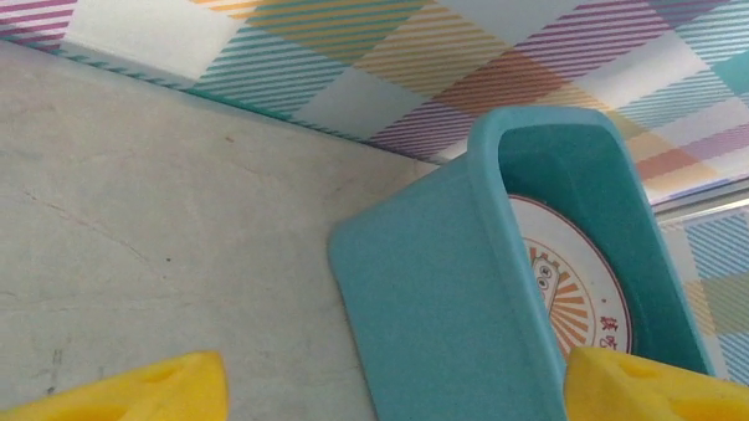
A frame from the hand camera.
Prompt: How far ahead, along the approach direction, is the white plate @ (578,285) from the gripper fingers?
Response: 10.4 inches

Prompt: Lateral offset direction of the white plate relative to the TCP: left or right?
Response: right

